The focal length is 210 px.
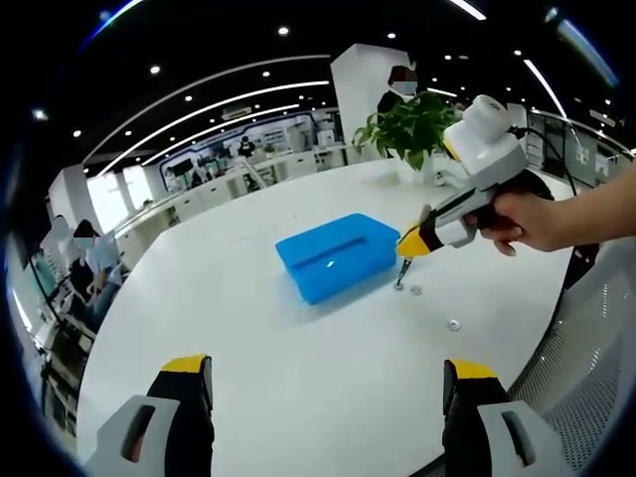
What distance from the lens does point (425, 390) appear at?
0.16 m

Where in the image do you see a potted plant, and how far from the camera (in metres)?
[411,123], 0.504 metres

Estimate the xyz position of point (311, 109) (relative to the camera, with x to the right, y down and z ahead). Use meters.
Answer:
(-0.449, -3.616, 4.224)

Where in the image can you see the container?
[338, 257]

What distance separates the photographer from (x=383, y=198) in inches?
23.21

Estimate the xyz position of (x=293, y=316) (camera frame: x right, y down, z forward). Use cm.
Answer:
(-4.9, 8.0, 27.3)

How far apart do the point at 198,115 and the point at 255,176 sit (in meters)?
4.68

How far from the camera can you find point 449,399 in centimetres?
6.6

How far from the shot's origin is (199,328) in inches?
10.83

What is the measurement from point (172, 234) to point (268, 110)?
485.5 centimetres

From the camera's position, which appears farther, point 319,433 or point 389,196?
point 389,196

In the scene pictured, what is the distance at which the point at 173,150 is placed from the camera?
3824 mm

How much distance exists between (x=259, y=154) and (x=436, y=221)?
16.493 feet

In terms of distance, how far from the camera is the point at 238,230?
587mm

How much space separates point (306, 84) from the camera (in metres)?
3.65

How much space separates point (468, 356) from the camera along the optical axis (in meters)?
0.17

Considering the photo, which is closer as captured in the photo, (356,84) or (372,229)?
(372,229)

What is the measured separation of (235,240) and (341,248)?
313mm
